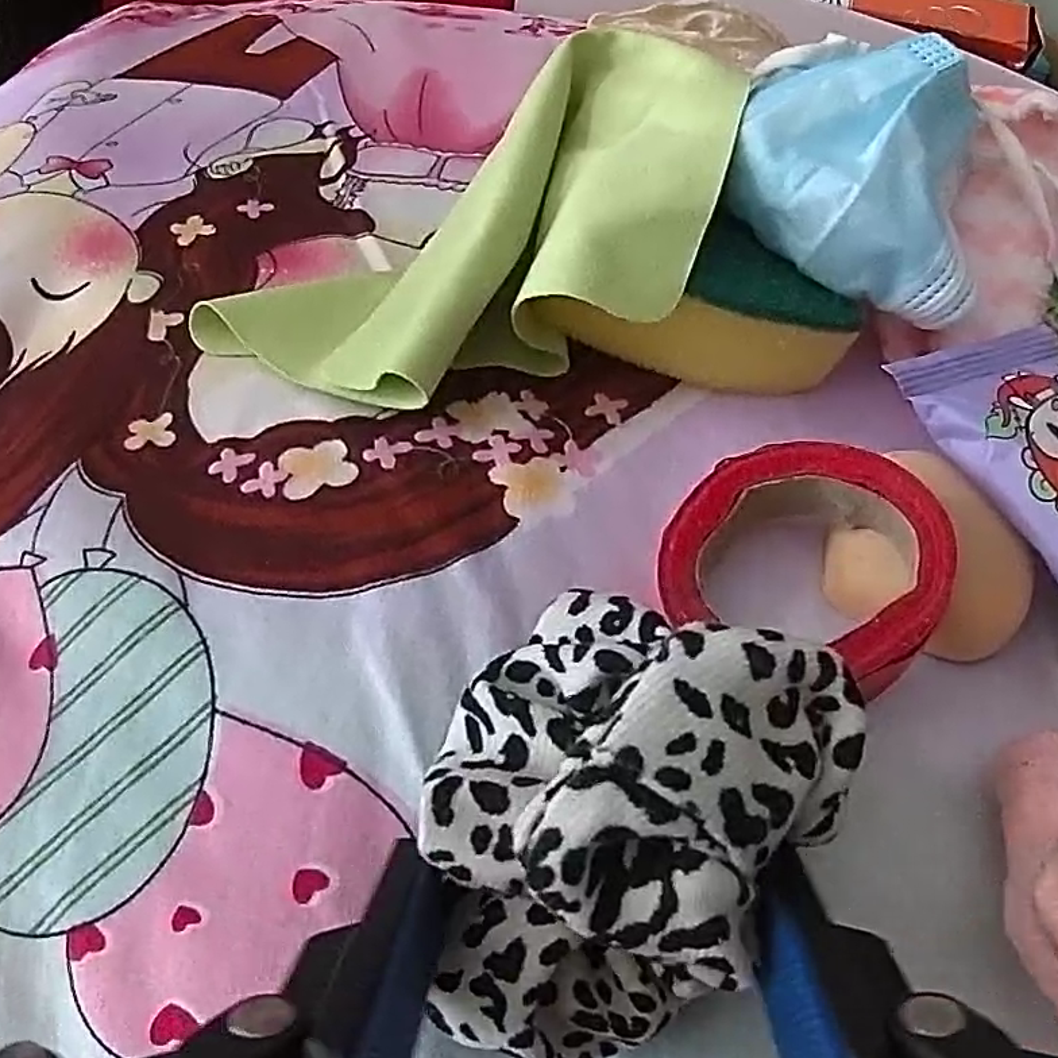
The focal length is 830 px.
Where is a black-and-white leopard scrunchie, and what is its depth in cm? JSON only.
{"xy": [644, 787], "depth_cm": 9.6}
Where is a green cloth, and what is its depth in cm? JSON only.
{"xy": [483, 250], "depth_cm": 16.3}
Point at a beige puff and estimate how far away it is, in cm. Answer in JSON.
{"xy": [980, 571], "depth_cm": 16.2}
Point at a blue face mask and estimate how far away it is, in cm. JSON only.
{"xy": [845, 169], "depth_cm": 15.7}
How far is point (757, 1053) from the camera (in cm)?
12.3
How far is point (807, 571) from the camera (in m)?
0.17
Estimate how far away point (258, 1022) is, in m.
0.08
